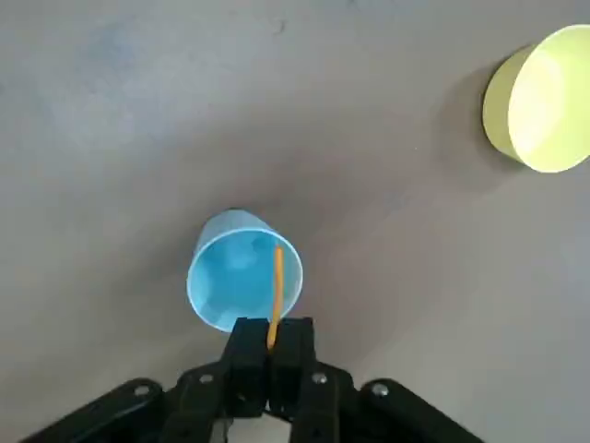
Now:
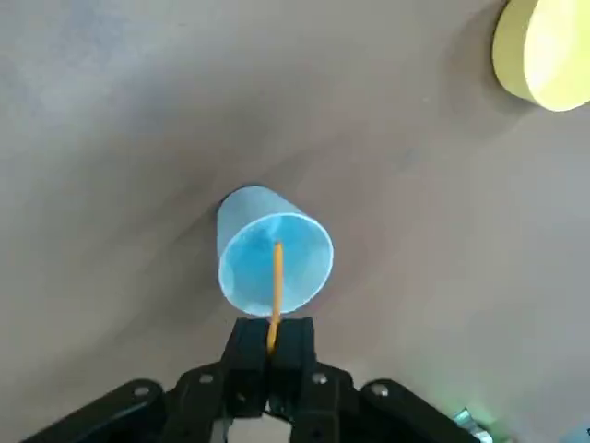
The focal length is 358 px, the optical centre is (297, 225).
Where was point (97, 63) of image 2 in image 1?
[109, 83]
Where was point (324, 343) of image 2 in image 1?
hidden
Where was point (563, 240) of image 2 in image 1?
[558, 306]
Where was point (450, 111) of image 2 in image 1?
[439, 162]
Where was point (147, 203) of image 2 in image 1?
[136, 213]
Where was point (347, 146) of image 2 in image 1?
[334, 184]
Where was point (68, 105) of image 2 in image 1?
[78, 116]
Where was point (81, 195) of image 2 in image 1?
[76, 198]
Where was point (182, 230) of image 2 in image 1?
[166, 244]
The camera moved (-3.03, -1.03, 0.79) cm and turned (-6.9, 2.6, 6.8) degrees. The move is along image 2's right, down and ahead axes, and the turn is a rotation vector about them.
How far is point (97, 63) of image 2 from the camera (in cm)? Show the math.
Same point in image 1: (109, 83)
Lens distortion: small
Without the rotation = (109, 83) rotated by (6.9, -2.6, -6.8) degrees = (57, 53)
Parallax in x = 57 - 97 = -40 px
Pixels from centre = 57 - 297 = -240 px
Depth = (focal length * move right - pixels from centre * move ahead) / parallax = (358 * (-3.03) - (-240) * 0.79) / (-40) = (-1084.74 - (-189.6)) / (-40) = -895.14 / (-40) = 22.4 cm
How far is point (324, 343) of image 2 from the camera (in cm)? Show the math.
Same point in image 1: hidden, so can't triangulate
Estimated depth ≈ 37.9 cm
